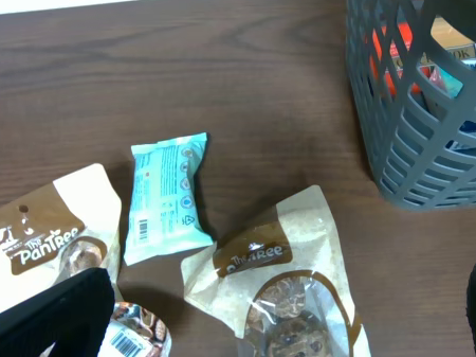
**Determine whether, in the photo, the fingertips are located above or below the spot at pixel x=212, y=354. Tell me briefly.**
In the photo, the fingertips are above the spot at pixel x=212, y=354.

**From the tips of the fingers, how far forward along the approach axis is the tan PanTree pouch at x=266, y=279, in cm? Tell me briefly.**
14.3cm from the fingertips.

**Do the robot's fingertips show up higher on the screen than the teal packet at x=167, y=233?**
No.

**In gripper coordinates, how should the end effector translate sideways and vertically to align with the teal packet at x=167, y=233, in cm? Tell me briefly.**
Move the gripper 10.0cm to the left and 12.5cm down.

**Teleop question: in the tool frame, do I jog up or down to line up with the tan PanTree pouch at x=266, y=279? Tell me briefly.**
Go down.

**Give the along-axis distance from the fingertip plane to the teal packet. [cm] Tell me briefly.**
Approx. 19.1cm.

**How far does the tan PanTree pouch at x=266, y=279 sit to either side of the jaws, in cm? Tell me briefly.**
Should be 0.6cm to the left.

